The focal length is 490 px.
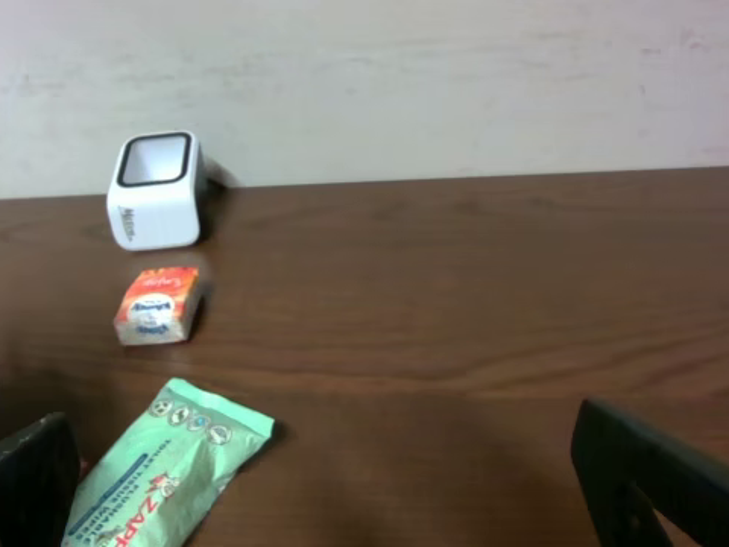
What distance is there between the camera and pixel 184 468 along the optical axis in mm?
233

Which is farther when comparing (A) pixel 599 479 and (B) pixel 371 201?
(B) pixel 371 201

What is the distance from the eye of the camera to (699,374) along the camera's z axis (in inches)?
12.95

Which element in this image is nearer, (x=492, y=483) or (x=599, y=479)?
(x=599, y=479)

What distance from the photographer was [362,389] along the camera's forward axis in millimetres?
323

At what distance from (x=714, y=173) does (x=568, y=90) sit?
191 mm

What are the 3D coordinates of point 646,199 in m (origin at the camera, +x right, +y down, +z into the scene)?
(0.289, -0.076, 0.536)

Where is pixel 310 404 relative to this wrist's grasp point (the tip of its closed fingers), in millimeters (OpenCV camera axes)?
(-25, 49, 218)

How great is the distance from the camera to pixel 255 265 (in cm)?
45.4

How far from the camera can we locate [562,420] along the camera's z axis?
0.987 feet

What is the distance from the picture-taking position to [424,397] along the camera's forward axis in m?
0.316

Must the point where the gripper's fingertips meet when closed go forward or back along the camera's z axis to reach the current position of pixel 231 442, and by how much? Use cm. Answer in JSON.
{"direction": "forward", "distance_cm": 16.1}

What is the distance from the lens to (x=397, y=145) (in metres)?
0.580

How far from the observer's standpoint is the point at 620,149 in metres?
0.582

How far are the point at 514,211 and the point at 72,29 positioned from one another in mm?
516

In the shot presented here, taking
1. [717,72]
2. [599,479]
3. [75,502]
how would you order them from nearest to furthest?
[599,479] < [75,502] < [717,72]

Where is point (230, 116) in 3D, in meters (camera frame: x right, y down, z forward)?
(-0.157, -0.183, 0.560)

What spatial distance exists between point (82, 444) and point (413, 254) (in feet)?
0.999

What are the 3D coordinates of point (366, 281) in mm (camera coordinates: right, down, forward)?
(1, 7, 427)

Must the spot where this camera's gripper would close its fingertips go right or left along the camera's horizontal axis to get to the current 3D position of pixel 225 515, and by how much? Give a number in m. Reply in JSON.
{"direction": "left", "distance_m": 0.063}

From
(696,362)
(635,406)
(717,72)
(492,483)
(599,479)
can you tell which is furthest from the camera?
(717,72)

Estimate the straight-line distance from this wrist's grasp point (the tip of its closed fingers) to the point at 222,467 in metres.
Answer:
0.180

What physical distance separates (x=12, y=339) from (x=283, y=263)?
234 mm

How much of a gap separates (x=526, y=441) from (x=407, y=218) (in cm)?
28.4

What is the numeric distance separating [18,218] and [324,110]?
1.308 ft

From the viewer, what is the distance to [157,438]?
9.73 inches

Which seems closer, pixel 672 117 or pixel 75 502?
pixel 75 502
